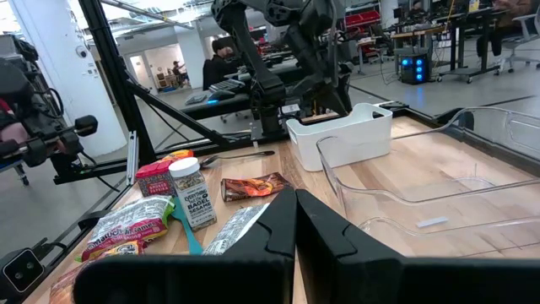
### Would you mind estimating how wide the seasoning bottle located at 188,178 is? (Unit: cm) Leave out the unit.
4.5

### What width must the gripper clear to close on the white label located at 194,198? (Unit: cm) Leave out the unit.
4.2

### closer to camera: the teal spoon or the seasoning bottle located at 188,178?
seasoning bottle

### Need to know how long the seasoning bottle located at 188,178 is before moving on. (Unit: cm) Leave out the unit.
11.3

